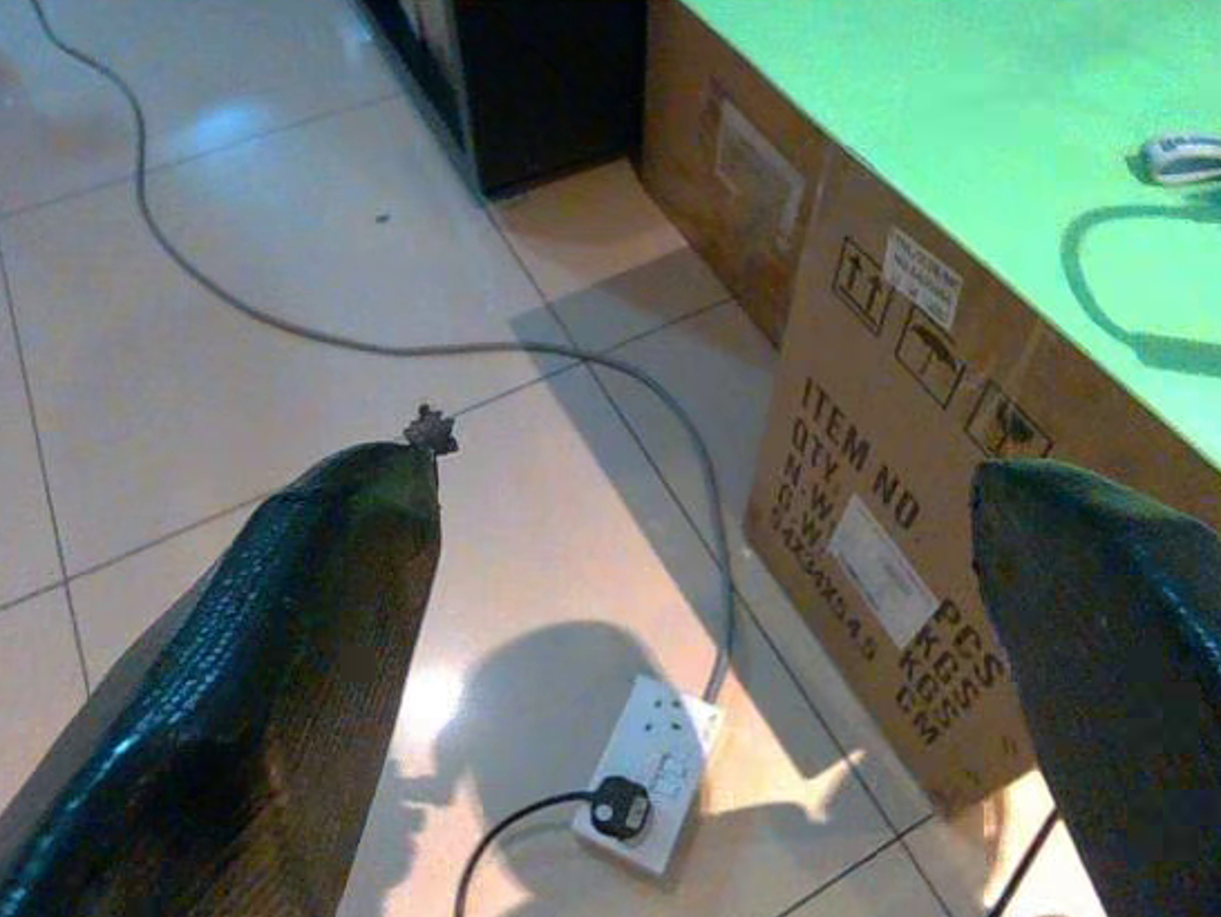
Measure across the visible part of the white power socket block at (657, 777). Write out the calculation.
Real span ≈ 7.7 cm
Opposite edges: (605, 755), (697, 795)
Span in the image = √((697 − 605)² + (795 − 755)²) = 100 px
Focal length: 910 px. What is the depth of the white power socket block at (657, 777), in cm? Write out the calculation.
Depth = focal length × real span ÷ span in the image = 910 × 7.7 ÷ 100 = 70.1 cm
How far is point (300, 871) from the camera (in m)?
0.067
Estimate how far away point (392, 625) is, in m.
0.087
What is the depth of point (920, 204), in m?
0.341
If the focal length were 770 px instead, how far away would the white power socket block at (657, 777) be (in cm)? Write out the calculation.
Depth = focal length × real span ÷ span in the image = 770 × 7.7 ÷ 100 = 59.3 cm
